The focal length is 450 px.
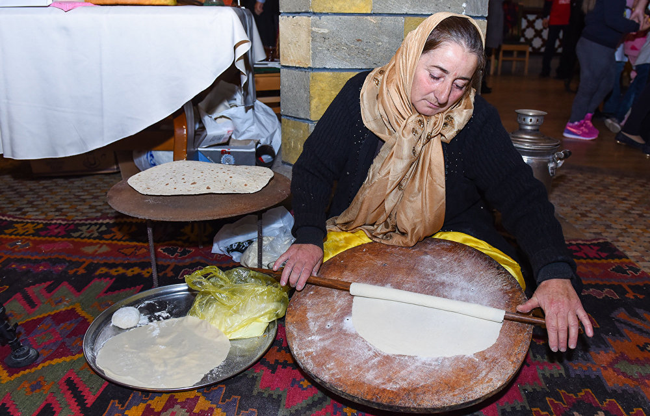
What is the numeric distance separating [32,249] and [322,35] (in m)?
1.77

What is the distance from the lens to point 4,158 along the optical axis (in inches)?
145

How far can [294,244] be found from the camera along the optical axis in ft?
4.53

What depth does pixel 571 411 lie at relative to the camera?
4.55 ft

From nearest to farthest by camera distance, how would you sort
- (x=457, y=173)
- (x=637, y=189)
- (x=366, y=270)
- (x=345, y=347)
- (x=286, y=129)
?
(x=345, y=347)
(x=366, y=270)
(x=457, y=173)
(x=286, y=129)
(x=637, y=189)

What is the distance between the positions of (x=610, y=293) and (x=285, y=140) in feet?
5.74

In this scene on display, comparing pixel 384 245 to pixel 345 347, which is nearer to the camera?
pixel 345 347

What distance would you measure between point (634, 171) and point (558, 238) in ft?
10.0

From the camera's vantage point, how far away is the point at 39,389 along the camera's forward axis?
142 centimetres

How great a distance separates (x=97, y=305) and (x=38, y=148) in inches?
36.5

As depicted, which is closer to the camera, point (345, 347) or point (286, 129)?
point (345, 347)

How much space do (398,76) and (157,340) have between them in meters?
1.17

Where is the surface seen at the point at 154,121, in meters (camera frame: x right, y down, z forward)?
(-0.82, -0.42, 2.20)

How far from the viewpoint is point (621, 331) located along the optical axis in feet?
5.77

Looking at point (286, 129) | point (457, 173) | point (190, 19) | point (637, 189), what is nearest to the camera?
point (457, 173)

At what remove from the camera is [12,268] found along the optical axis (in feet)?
6.87

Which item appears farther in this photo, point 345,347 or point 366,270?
point 366,270

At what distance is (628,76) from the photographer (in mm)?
6324

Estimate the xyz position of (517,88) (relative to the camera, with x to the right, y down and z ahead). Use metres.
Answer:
(3.17, -1.97, 7.48)

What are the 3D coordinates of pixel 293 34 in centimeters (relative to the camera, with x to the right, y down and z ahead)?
(-16, -87, 226)

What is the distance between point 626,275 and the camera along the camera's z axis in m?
2.14

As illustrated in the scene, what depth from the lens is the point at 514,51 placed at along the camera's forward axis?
9.40 m

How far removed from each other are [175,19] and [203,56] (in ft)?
0.62
